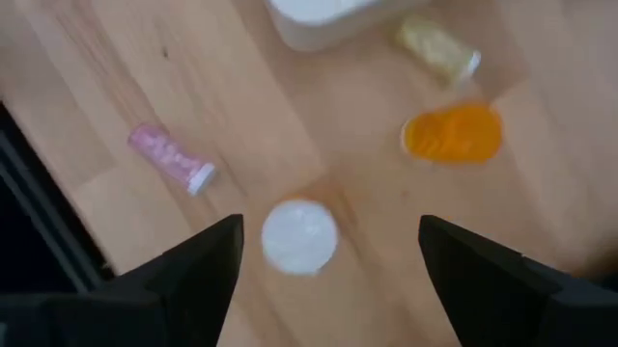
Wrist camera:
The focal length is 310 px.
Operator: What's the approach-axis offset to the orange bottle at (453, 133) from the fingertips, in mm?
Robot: 100 mm.
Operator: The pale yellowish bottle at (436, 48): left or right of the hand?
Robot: Right, judging by the image.
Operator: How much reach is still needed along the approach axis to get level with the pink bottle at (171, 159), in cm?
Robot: The pink bottle at (171, 159): 12.1 cm.
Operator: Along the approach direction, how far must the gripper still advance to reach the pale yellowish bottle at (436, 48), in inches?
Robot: The pale yellowish bottle at (436, 48): 6.4 in.
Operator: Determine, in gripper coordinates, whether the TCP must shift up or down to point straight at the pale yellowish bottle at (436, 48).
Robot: Shift up.
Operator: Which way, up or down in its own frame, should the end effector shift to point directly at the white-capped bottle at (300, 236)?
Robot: The gripper should go down.
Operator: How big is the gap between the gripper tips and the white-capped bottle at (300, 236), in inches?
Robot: I estimate 3.2 in.
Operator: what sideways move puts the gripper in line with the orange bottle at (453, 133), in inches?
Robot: Roughly 3.2 in right.
